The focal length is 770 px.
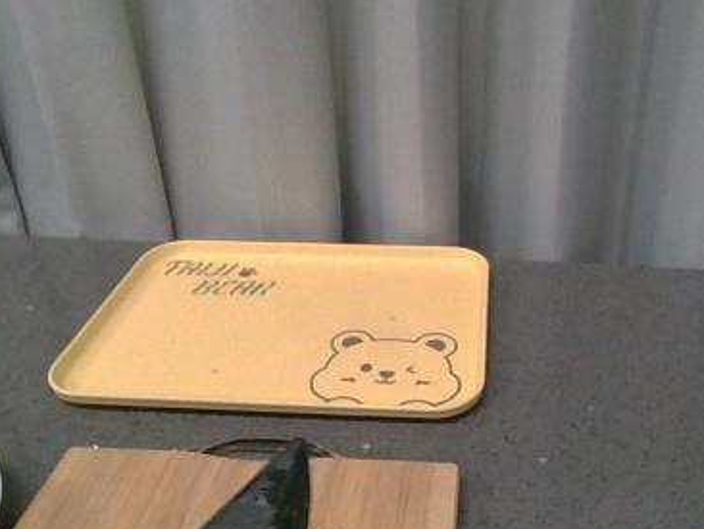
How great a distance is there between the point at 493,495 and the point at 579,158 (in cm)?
33.4

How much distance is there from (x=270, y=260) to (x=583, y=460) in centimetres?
35.7

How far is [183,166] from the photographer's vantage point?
73.3 centimetres

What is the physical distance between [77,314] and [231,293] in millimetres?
126

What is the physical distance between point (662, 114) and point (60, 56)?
1.666 feet

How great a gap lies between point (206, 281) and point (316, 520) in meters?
0.32

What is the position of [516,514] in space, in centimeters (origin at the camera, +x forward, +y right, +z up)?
(43.4, 9.6, -14.6)

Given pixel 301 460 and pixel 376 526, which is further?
pixel 376 526

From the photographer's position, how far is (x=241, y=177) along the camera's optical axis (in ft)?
2.33

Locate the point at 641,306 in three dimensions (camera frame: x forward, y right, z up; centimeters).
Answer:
(62.3, 24.4, -3.6)

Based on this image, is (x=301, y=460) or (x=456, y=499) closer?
(x=301, y=460)

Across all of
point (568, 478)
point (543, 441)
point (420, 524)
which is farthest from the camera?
point (543, 441)

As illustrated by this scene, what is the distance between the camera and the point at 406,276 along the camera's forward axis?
681 millimetres

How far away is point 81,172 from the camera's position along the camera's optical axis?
0.73 metres

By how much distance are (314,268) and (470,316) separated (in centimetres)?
16.1

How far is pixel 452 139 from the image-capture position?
26.86 inches

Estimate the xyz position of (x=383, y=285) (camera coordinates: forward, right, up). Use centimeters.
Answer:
(67.0, 2.9, -1.9)

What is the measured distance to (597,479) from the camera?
1.481ft

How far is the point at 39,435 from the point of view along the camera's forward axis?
20.87 inches

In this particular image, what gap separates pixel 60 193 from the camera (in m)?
0.76

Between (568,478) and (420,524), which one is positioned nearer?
(420,524)

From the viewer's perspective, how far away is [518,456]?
476mm

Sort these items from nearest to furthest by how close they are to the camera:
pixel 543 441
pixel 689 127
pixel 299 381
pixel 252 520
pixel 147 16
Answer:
pixel 252 520, pixel 543 441, pixel 299 381, pixel 689 127, pixel 147 16
